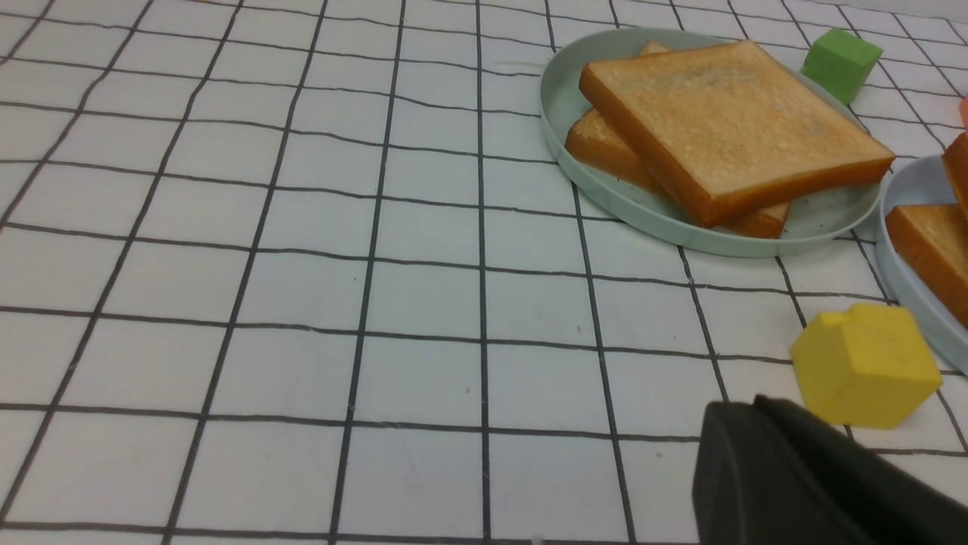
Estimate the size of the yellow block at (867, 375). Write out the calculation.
Real size ~ 4.8 cm
Edge pixels: (846, 310), (886, 429)
Size in pixels = sqrt((886 - 846)**2 + (429 - 310)**2) = 126 px
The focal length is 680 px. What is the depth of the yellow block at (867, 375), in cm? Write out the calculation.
Depth = focal length * real size / size in pixels = 680 * 4.8 / 126 = 25.9 cm
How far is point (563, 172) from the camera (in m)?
0.348
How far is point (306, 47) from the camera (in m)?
0.391
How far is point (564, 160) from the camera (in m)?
0.338
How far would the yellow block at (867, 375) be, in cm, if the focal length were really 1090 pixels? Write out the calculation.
Depth = focal length * real size / size in pixels = 1090 * 4.8 / 126 = 41.5 cm
